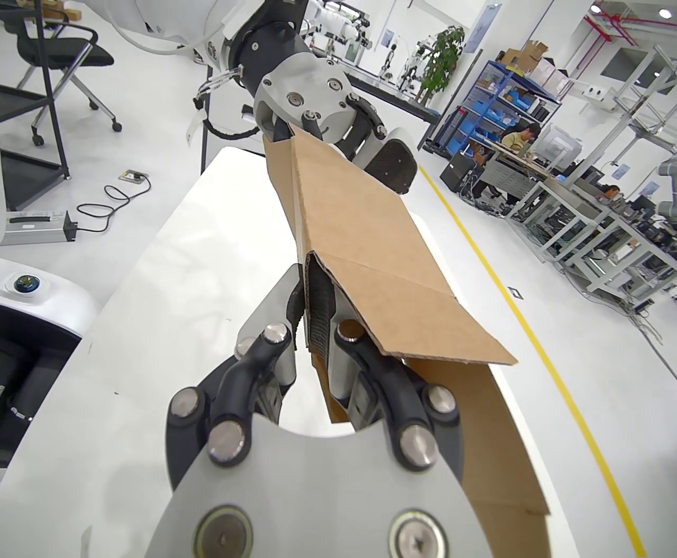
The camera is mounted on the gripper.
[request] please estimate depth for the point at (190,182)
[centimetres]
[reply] about 157.9cm
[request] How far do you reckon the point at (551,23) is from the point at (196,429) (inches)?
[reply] about 293.2in
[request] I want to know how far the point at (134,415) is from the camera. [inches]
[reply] about 9.0in
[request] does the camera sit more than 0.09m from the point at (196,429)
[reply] no
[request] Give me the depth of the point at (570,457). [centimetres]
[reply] about 117.8cm
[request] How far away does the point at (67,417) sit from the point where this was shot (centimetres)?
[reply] about 20.8cm
